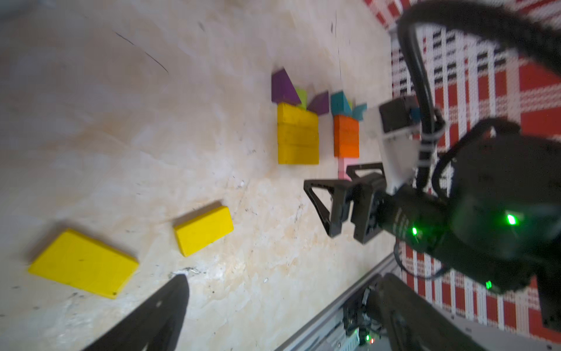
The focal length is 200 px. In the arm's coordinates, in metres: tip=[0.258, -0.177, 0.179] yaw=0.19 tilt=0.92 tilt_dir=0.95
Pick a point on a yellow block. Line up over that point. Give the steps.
Yellow block: at (79, 262)
Where the gripper would land: (182, 239)
Gap right in the image: about -0.074 m
Gap up in the image: about -0.006 m
Image right, in the arm's axes = (cos(yaw), sin(yaw)) = (cos(0.19), sin(0.19)) = (0.982, 0.189)
Image up, in the arm's axes = (-sin(yaw), cos(yaw)) = (-0.189, 0.982)
Move = gap right * image right + gap up * image up = -0.074 * (0.982, 0.189) + (-0.006) * (-0.189, 0.982) = (-0.072, -0.020) m
New position = tip + move = (0.258, -0.177) + (-0.072, -0.020) = (0.186, -0.197) m
Distance to move = sqrt((-0.072)^2 + (-0.020)^2) = 0.075 m
Lined up to begin with (within 0.02 m)? 0.075 >= 0.02, so no
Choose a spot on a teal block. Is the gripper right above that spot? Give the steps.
Teal block: at (339, 104)
Where the gripper would land: (182, 239)
Gap right in the image: about 0.284 m
Gap up in the image: about 0.218 m
Image right, in the arm's axes = (cos(yaw), sin(yaw)) = (cos(0.19), sin(0.19)) = (0.982, 0.189)
Image up, in the arm's axes = (-sin(yaw), cos(yaw)) = (-0.189, 0.982)
Move = gap right * image right + gap up * image up = 0.284 * (0.982, 0.189) + 0.218 * (-0.189, 0.982) = (0.238, 0.268) m
New position = tip + move = (0.258, -0.177) + (0.238, 0.268) = (0.496, 0.091) m
Distance to move = sqrt(0.238^2 + 0.268^2) = 0.358 m
Lined up (within 0.02 m)? 0.358 >= 0.02, so no
